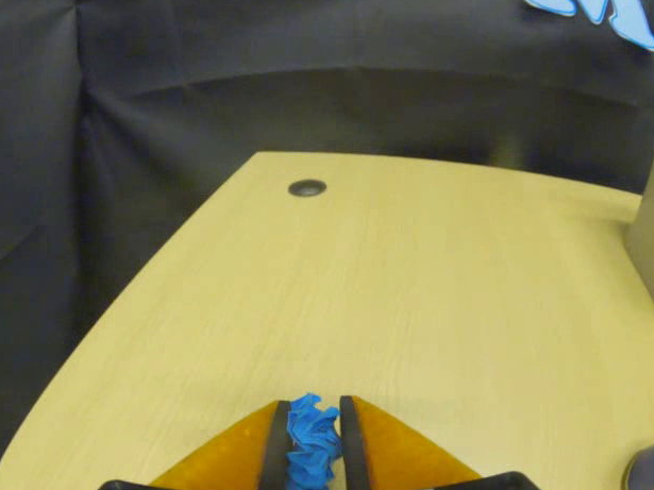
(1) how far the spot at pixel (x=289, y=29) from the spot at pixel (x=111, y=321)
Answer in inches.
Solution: 19.5in
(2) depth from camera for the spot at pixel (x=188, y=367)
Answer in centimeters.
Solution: 21.7cm
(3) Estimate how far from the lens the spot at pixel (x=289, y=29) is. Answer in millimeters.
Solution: 412mm
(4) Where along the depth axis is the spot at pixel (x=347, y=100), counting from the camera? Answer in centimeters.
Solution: 47.1cm
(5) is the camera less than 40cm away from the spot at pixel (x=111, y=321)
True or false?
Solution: true
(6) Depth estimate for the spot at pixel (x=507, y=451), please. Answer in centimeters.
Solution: 15.5cm
